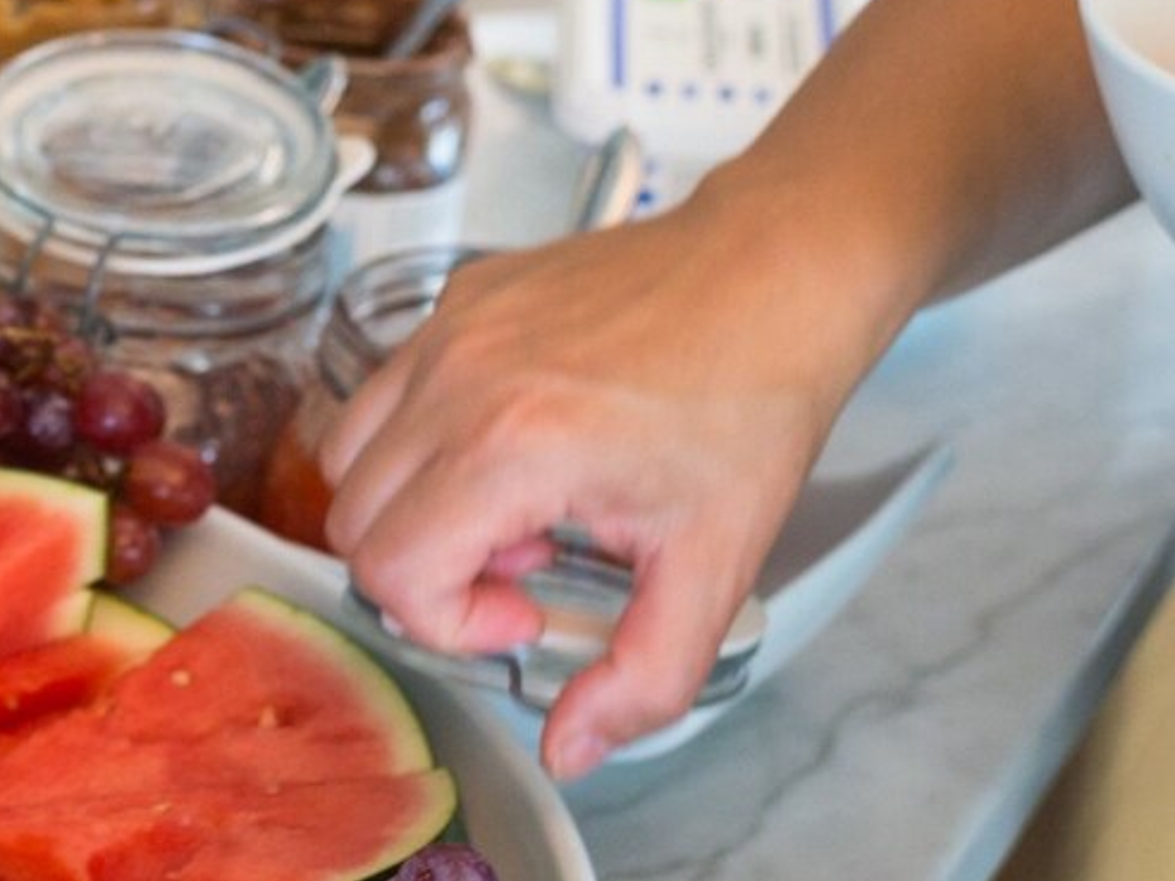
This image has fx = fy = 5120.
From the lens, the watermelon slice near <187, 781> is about 109.2 cm away.
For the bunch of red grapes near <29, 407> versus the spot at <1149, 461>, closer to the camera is the bunch of red grapes near <29, 407>.
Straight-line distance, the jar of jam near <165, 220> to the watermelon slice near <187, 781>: 15.5 cm.
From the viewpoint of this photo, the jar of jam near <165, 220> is 119.9 cm away.
